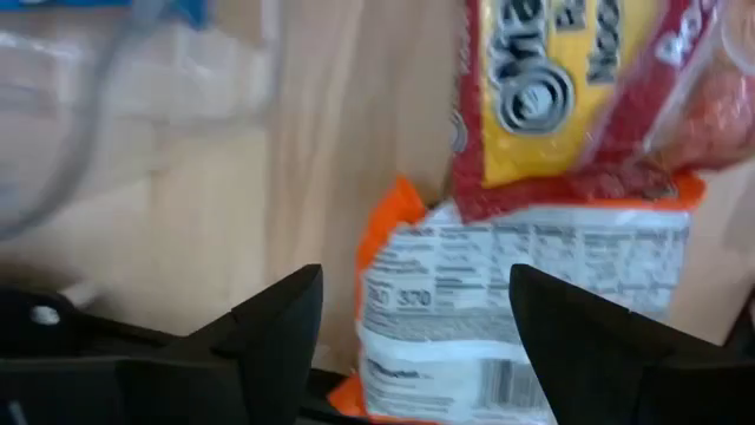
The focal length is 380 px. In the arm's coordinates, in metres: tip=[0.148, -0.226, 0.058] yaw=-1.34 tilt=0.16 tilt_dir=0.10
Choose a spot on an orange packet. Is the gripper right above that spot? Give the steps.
Orange packet: pixel (454, 301)
Where the gripper would land: (409, 257)
Offset right in the image ≈ 0.017 m
Offset up in the image ≈ -0.016 m
Image right, in the arm's axes = (cos(yaw), sin(yaw)) = (cos(-1.34), sin(-1.34)) = (0.229, -0.973)
Image up, in the arm's axes = (-sin(yaw), cos(yaw)) = (0.973, 0.229)
Move = offset right × image right + offset up × image up = 0.017 × (0.229, -0.973) + (-0.016) × (0.973, 0.229) = (-0.012, -0.020) m
Goal = tip + move = (0.148, -0.226) + (-0.012, -0.020) = (0.136, -0.246) m
Length of the move = √((-0.012)² + (-0.020)²) = 0.023 m
Lined up (within 0.02 m)? 0.023 ≥ 0.02, so no
